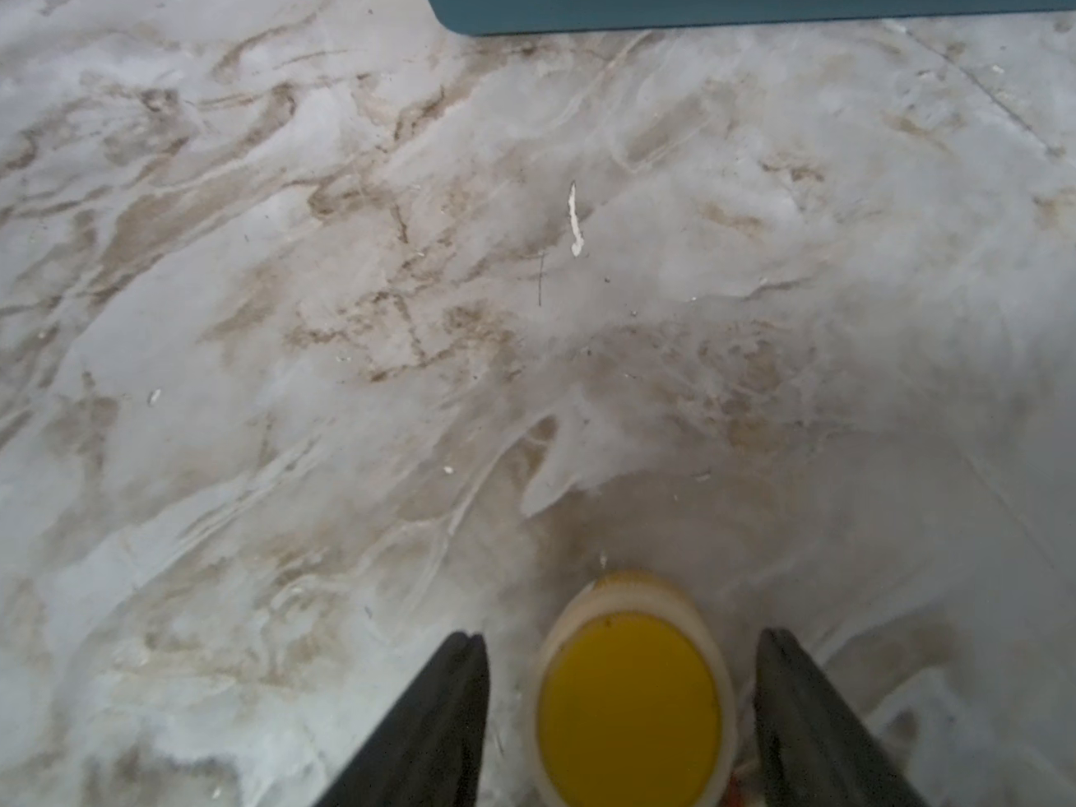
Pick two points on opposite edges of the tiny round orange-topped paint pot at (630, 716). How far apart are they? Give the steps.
Actual size ≈ 3.5 cm
Edge pixels: (530, 704), (737, 704)
Apparent size = 737 - 530 = 207 px
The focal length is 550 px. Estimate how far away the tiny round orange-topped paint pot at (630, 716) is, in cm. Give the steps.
Depth = focal length × actual size / apparent size = 550 × 3.5 / 207 = 9.3 cm
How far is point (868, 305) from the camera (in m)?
0.134
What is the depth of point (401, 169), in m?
0.148
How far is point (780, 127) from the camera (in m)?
0.146
